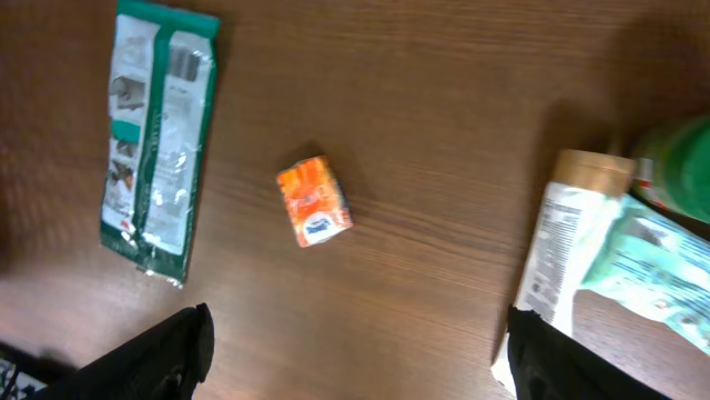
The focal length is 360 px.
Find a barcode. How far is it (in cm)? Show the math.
Location: (183, 61)
Edges: (181, 78), (185, 47)
Size in the image = sqrt((185 - 181)^2 + (78 - 47)^2) = 31 px
True size: about 3.1 cm
Depth = focal length * true size / size in the image = 360 * 3.1 / 31 = 36.0 cm
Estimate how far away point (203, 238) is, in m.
0.42
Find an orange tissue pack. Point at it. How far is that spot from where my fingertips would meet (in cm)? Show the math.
Where the fingertips would meet: pixel (351, 331), depth: about 9.5 cm
Orange tissue pack: pixel (318, 215), depth: about 33.9 cm
Ahead = object depth - fingertip depth = 33.9 - 9.5 = 24.4 cm
Right of the fingertips: about -3.1 cm
Down from the fingertips: about -2.0 cm
Total distance = sqrt(ahead^2 + right^2 + down^2) = sqrt(24.4^2 + (-3.1)^2 + (-2.0)^2) = 24.7 cm
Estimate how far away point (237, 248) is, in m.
0.40
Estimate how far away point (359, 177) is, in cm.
34.7
